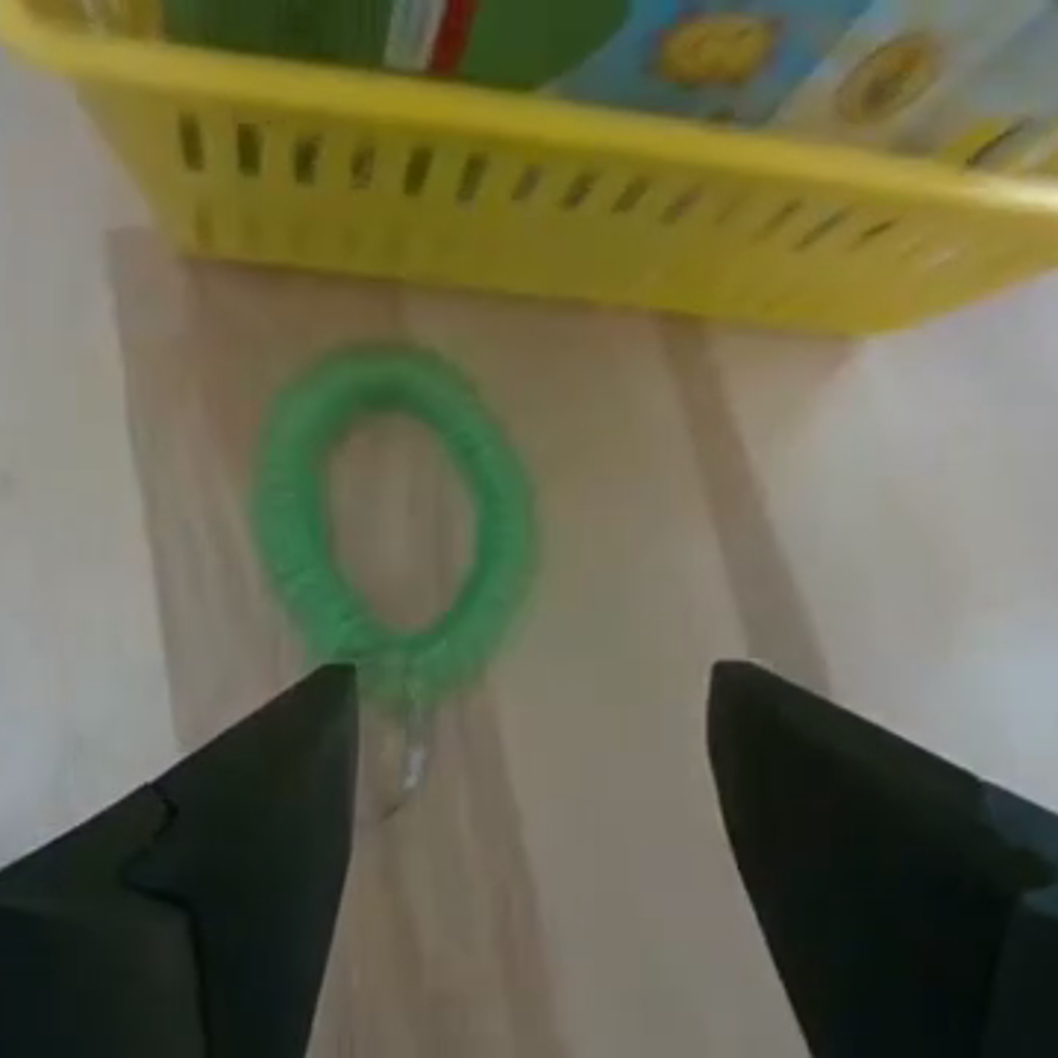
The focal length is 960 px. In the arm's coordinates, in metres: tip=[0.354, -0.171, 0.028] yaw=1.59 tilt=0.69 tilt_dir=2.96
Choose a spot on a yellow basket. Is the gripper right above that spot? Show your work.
Yellow basket: pixel (312, 166)
Where the gripper would land: (480, 744)
Error right in the image: about -0.030 m
Error up in the image: about 0.068 m
Image right, in the arm's axes = (cos(yaw), sin(yaw)) = (cos(1.59), sin(1.59)) = (-0.019, 1.000)
Image up, in the arm's axes = (-sin(yaw), cos(yaw)) = (-1.000, -0.019)
Move = error right * image right + error up * image up = -0.030 * (-0.019, 1.000) + 0.068 * (-1.000, -0.019) = (-0.067, -0.031) m
Target = tip + move = (0.354, -0.171) + (-0.067, -0.031) = (0.287, -0.202) m
Length of the move = sqrt((-0.067)^2 + (-0.031)^2) = 0.074 m
Lined up (within 0.02 m)? 0.074 >= 0.02, so no
